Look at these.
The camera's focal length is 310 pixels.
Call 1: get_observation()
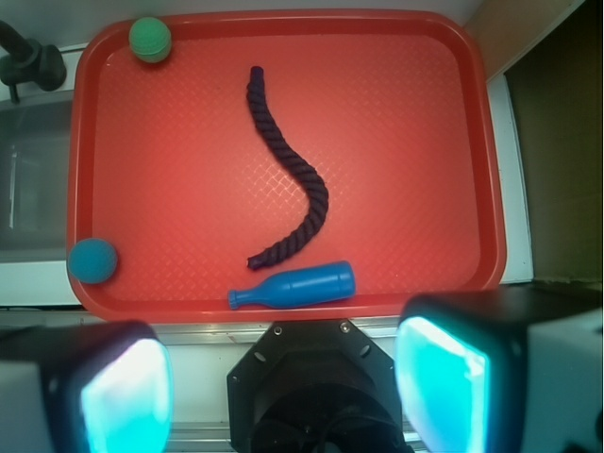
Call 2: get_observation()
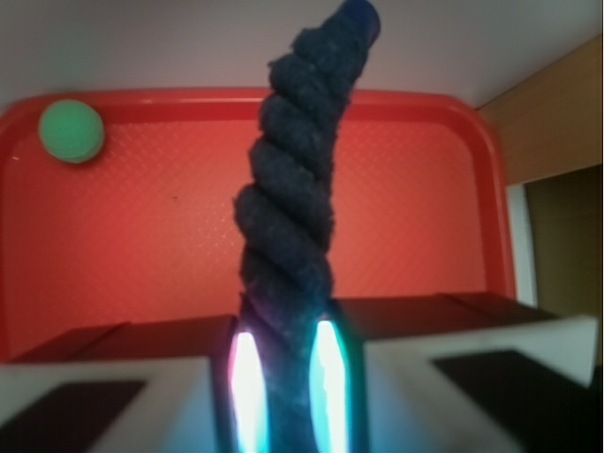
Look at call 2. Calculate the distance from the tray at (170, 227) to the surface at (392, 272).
I'd say 17.2 cm.
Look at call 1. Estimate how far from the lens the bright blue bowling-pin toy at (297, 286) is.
That's 26.8 cm.
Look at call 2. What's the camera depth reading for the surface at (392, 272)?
That's 24.6 cm.
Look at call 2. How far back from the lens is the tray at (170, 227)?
22.1 cm or so.
